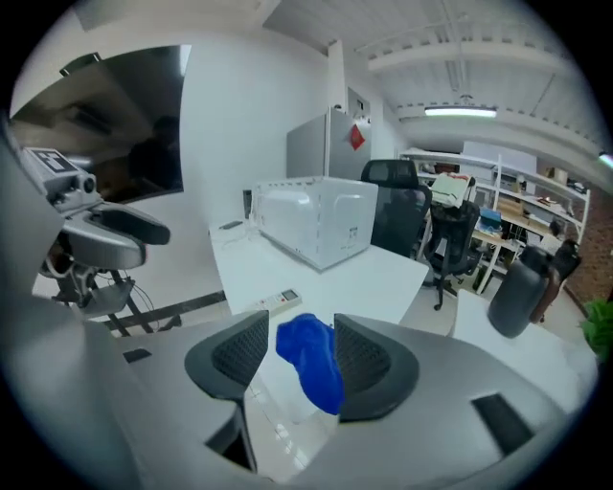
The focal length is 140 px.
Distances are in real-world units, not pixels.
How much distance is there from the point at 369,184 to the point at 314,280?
36.6 centimetres

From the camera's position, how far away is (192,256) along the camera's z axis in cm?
97.1

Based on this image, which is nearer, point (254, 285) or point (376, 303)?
point (376, 303)

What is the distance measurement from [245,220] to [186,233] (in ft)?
1.522

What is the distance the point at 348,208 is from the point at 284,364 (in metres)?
0.393

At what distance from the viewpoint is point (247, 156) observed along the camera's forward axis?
3.291 ft

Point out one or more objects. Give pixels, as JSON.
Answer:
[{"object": "cloth", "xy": [311, 363]}]

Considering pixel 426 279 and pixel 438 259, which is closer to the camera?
pixel 426 279

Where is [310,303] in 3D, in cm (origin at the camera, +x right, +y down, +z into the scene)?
(1.7, 13.7, 31.3)

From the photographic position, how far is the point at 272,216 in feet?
1.757

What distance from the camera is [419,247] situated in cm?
220.2

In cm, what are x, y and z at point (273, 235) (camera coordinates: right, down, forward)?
(-12.3, -3.1, 59.0)

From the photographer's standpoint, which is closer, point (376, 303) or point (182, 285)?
point (376, 303)

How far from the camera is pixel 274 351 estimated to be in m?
0.207

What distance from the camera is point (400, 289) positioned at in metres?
0.342

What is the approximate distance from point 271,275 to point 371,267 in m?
0.319

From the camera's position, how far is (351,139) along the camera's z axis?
0.864 m

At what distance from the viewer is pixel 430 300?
1.157 m
